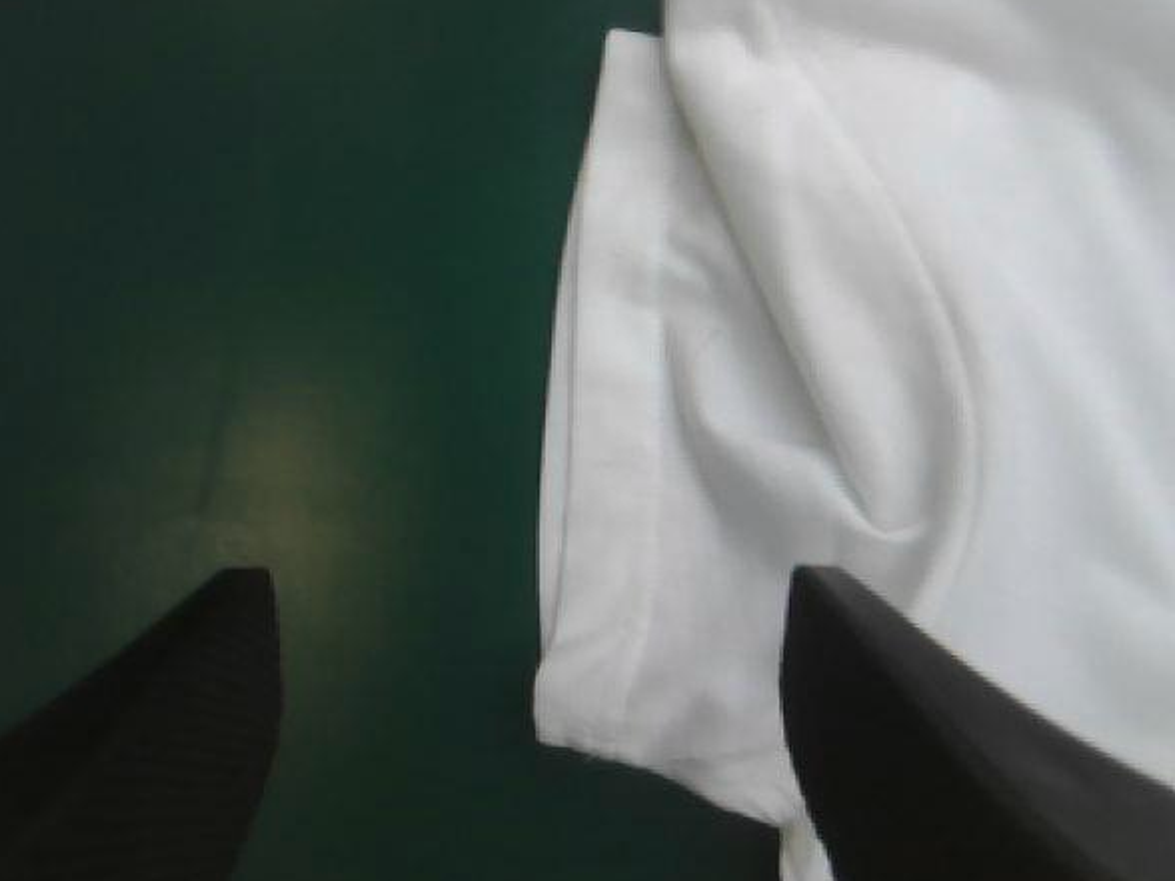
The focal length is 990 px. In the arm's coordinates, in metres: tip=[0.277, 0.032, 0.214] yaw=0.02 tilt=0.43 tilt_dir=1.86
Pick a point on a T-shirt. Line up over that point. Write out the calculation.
T-shirt: pixel (866, 330)
Spot straight below the gripper: (596, 521)
Offset right in the picture ≈ 0.070 m
Offset up in the picture ≈ 0.048 m
Picture right, in the arm's axes = (cos(yaw), sin(yaw)) = (cos(0.02), sin(0.02)) = (1.000, 0.020)
Picture up, in the arm's axes = (-sin(yaw), cos(yaw)) = (-0.020, 1.000)
Move = offset right · picture right + offset up · picture up = 0.070 · (1.000, 0.020) + 0.048 · (-0.020, 1.000) = (0.069, 0.049) m
New position = tip + move = (0.277, 0.032) + (0.069, 0.049) = (0.346, 0.081) m
Distance to move = √(0.069² + 0.049²) = 0.085 m
Already lined up (within 0.02 m)? 0.085 ≥ 0.02, so no
